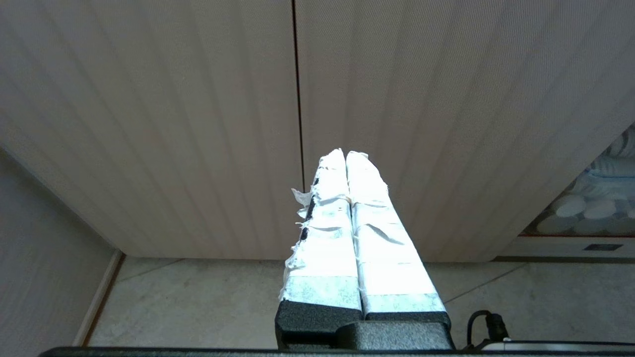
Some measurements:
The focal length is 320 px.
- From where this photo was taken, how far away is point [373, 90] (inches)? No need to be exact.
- 14 inches
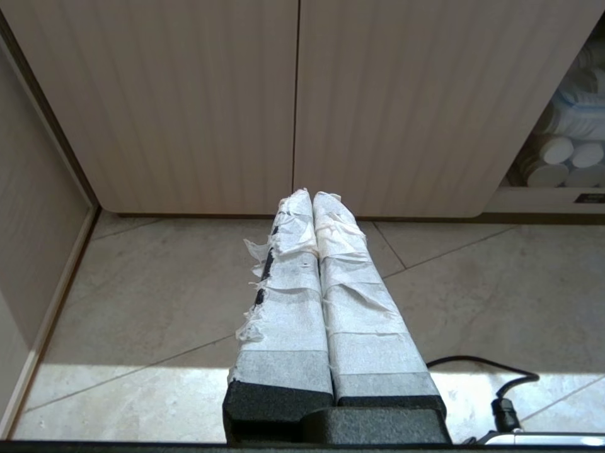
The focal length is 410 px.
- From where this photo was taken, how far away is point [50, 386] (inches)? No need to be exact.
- 27 inches
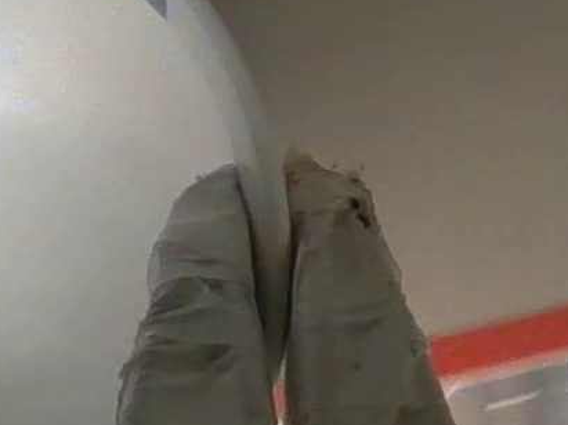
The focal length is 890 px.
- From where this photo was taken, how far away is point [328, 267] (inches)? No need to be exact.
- 4 inches
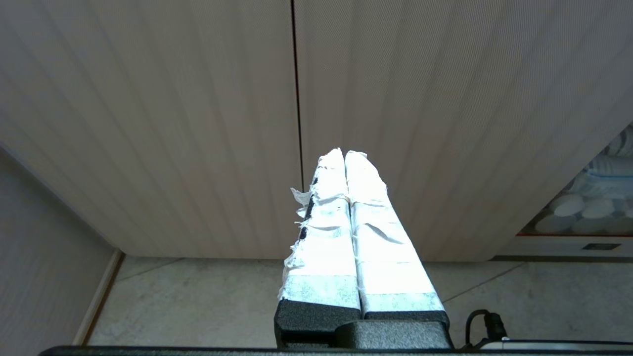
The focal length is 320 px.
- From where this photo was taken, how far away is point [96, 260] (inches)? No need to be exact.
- 28 inches
